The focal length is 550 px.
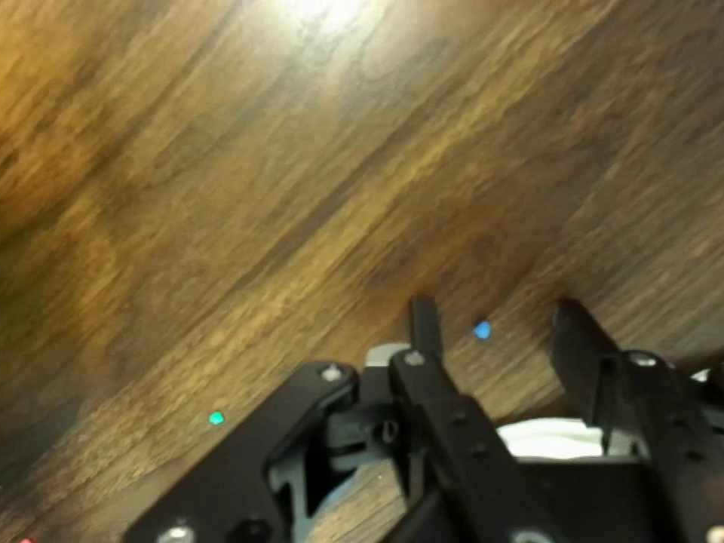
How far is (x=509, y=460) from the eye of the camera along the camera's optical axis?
85 mm

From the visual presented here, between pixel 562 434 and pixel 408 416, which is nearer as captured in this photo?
pixel 408 416

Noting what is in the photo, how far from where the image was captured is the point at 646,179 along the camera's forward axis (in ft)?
0.50

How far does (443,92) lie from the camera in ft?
0.50

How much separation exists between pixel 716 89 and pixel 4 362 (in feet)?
0.76

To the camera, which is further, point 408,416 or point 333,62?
point 333,62

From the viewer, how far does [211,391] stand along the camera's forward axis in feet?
0.60

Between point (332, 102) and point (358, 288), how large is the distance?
0.06 m

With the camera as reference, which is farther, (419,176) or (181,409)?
(181,409)

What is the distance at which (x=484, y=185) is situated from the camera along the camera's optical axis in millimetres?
158

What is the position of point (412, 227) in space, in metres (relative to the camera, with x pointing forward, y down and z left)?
(0.163, -0.013, -0.015)

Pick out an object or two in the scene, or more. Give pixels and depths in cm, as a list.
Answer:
- counter [206,188]: 16.6 cm

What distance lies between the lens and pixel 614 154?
153 mm

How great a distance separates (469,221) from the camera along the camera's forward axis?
16.1 cm

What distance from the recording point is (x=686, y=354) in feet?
0.54

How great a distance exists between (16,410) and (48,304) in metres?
0.04

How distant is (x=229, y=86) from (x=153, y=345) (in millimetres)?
84

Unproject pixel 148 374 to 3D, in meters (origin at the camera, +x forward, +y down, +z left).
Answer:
(0.183, 0.033, 0.069)
